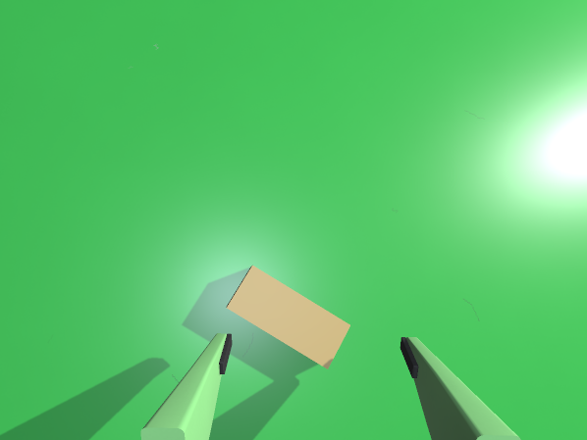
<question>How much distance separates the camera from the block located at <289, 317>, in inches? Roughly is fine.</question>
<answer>7</answer>
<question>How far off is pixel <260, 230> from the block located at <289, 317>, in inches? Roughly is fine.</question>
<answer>2</answer>
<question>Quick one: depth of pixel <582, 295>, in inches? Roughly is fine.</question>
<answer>9</answer>
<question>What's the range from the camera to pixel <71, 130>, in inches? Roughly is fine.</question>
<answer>8</answer>
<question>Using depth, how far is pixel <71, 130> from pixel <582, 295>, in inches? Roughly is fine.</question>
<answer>11</answer>
